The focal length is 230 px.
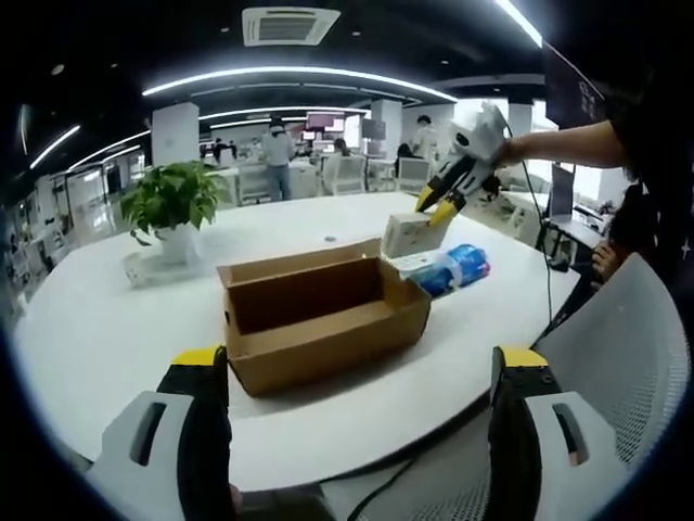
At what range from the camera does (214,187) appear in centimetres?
57.4

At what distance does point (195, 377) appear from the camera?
0.206 feet

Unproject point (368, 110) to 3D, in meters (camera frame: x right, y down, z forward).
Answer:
(0.381, -4.526, 6.258)

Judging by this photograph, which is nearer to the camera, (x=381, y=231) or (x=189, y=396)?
(x=189, y=396)

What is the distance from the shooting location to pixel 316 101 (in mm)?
5723

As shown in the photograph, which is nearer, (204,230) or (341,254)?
(341,254)

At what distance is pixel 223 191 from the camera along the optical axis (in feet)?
2.033

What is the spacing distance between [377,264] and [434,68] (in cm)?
549.0

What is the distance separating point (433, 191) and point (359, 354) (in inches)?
10.43

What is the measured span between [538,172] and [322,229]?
17.408ft

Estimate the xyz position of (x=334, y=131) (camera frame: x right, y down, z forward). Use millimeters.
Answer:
(-357, -2022, 3440)

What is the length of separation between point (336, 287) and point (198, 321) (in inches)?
11.44

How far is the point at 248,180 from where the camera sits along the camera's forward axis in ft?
9.754

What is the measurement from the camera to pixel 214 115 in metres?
4.686

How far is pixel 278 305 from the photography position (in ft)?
1.237

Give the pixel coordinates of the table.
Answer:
(98,326)

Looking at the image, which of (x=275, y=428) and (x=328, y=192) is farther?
(x=328, y=192)

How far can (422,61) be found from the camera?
11.111 ft
